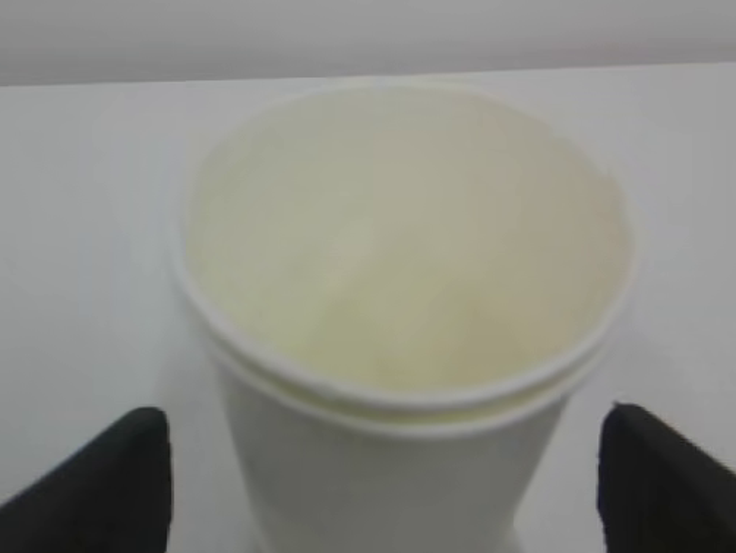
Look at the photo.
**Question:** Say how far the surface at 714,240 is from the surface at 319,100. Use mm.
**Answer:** 159 mm

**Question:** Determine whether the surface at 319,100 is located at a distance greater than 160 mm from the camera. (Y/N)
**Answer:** N

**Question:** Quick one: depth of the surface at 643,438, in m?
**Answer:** 0.09 m

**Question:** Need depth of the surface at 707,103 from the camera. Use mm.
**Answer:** 295 mm

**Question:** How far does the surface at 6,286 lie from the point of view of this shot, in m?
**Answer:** 0.20 m

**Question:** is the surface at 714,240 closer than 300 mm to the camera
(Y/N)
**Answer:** Y

